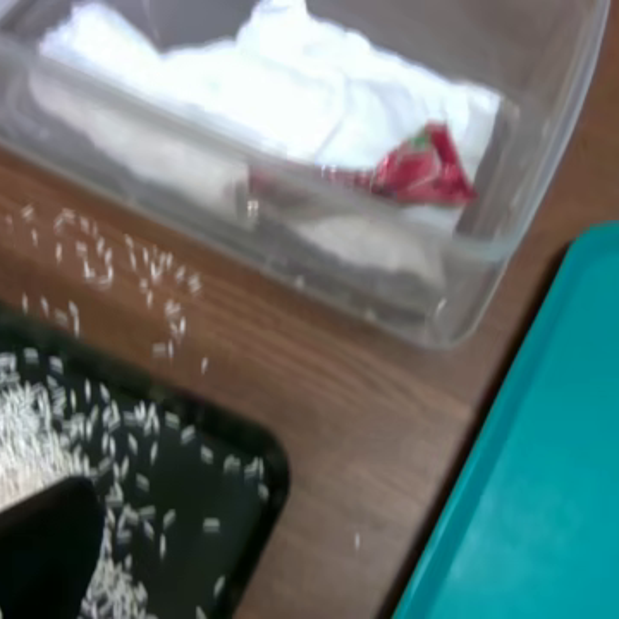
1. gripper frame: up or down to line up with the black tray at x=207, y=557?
The gripper should go down.
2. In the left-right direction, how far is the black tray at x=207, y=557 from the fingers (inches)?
Probably 2.9 in to the left.
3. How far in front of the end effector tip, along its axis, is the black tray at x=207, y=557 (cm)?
10.6 cm more.
